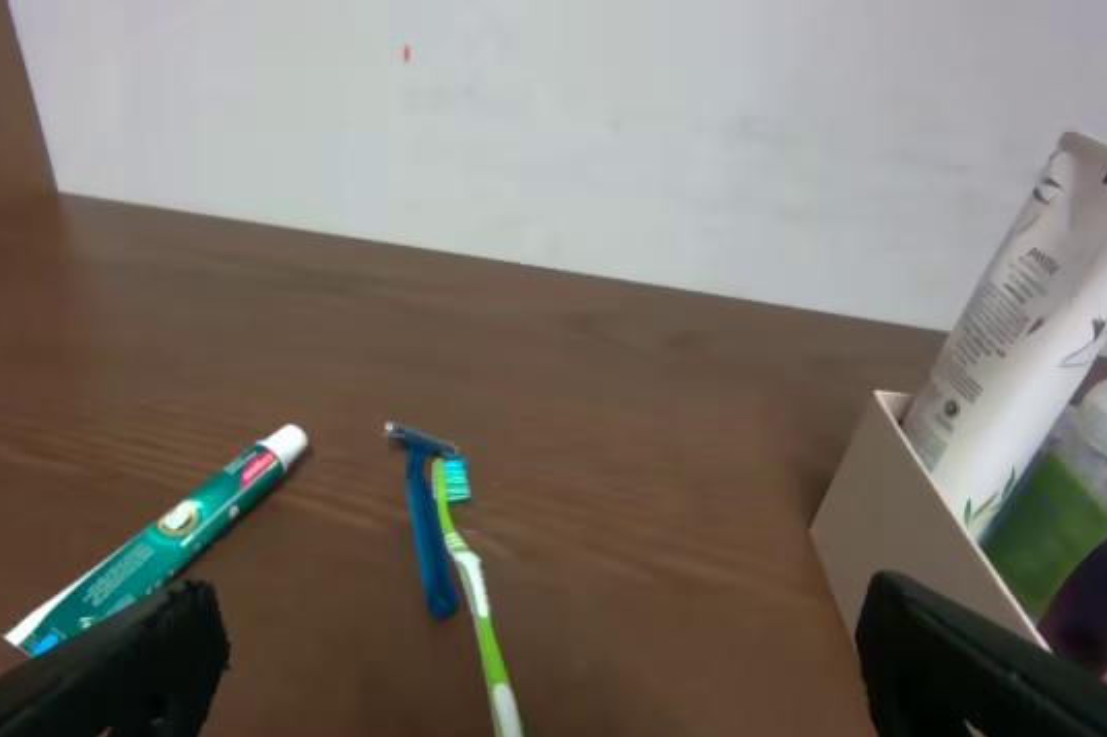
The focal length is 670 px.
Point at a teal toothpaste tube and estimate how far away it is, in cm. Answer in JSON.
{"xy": [133, 574], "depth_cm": 27.5}
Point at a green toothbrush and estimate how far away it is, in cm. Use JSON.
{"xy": [449, 467], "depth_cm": 35.7}
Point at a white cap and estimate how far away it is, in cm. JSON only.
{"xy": [288, 440], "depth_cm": 34.6}
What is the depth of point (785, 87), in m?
0.510
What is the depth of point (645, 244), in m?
0.595
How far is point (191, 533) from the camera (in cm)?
29.5
